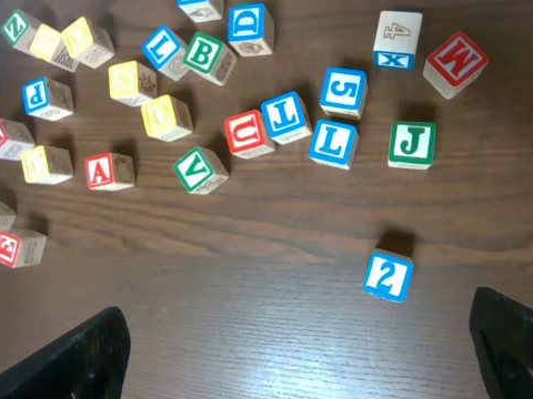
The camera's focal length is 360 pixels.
[request] how much do we shift the wrist sideways to center the fingers on the yellow cube at <166, 111>
Give it in mm. No need to be exact.
[reply] 106 millimetres to the left.
[request] Could you work out the full three-part move from my fingertips to the yellow block at <77, 33>, in mm? No need to be exact.
[reply] The fingertips need to go 201 millimetres to the left, 72 millimetres up and 299 millimetres forward.
[request] In the picture from the camera on the wrist, what's the up/down difference between the yellow cube at <166, 111> and the gripper's direction line, in mm? No need to be exact.
[reply] Roughly 11 millimetres up.
[request] The yellow cube at <166, 111>: how far in front of the fingers, along the direction the hand points, in mm? No need to be exact.
[reply] That'd be 239 millimetres.
